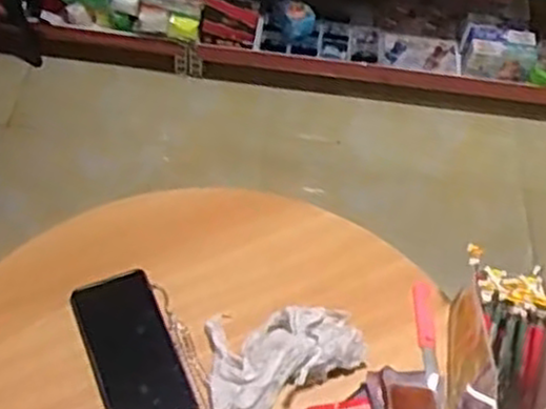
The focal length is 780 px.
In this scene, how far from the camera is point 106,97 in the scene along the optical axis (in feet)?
5.796

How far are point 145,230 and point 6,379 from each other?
0.216 m

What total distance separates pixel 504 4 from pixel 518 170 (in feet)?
1.250

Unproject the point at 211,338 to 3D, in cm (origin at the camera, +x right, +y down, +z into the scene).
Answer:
(-5.9, 12.9, 76.2)

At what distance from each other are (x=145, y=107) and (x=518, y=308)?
47.87 inches

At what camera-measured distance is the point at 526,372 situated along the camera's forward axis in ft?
2.397

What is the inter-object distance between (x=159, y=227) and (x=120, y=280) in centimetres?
9.7

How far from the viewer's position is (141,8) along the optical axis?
1.700 m

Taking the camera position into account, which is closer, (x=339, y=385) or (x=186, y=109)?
(x=339, y=385)

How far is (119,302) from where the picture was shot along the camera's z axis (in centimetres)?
77.4

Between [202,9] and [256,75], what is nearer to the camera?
[202,9]

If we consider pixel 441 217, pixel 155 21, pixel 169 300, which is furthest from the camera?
pixel 155 21

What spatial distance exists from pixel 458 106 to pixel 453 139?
0.317 ft

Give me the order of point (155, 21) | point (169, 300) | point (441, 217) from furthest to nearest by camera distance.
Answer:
point (155, 21), point (441, 217), point (169, 300)

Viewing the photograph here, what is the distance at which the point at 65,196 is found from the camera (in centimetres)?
168.2

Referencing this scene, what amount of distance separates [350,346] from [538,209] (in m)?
1.101

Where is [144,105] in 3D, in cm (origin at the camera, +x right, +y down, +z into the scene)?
(-29.3, -22.6, 178.3)

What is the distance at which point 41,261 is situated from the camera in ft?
2.583

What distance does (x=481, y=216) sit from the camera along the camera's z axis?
60.95 inches

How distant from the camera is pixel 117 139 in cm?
175.1

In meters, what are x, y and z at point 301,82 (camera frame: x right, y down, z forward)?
(0.067, -0.290, 1.854)

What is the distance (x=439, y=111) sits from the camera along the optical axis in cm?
191.2

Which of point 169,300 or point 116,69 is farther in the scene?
point 116,69
